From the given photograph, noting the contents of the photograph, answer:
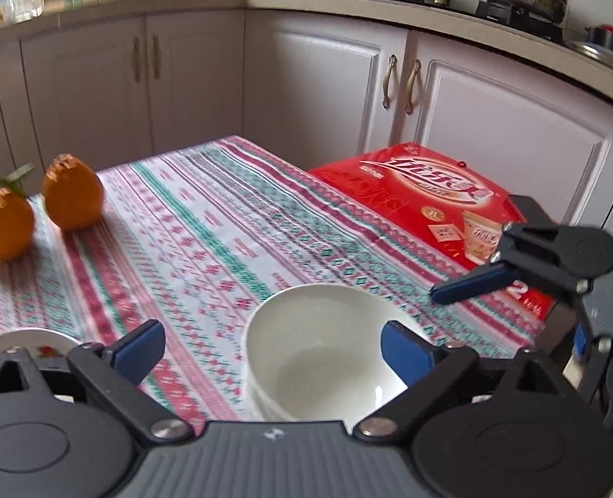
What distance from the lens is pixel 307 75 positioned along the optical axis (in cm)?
98.1

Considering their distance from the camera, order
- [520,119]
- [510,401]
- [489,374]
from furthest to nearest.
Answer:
[520,119] > [489,374] > [510,401]

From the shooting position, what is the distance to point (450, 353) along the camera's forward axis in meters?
0.102

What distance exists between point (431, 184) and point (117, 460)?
0.618 m

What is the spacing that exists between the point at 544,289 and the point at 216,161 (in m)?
0.504

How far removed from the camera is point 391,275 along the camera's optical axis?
14.99 inches

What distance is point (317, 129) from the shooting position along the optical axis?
3.446ft

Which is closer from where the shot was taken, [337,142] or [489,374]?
[489,374]

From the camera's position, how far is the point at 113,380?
74 millimetres

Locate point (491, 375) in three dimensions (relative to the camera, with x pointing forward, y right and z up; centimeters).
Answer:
(8.5, 5.2, -3.5)

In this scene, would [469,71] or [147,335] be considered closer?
[147,335]

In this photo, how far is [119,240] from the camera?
37.2 centimetres

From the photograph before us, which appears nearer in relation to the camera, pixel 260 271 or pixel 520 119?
pixel 260 271

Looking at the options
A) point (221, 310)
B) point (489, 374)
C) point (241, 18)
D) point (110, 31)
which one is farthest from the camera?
point (241, 18)

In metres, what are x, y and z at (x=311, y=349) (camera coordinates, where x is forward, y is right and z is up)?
(0.225, 0.004, -0.065)

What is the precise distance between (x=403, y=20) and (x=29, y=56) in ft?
3.078

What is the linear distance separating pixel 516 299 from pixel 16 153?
1153 mm

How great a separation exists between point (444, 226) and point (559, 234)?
12.63 inches

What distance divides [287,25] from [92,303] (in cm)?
99.1

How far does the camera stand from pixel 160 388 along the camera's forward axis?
9.60 inches

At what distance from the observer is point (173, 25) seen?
87.4 cm

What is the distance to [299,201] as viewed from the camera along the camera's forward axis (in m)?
0.479

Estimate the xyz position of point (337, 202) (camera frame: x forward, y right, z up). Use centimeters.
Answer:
(48.9, 4.4, 6.5)
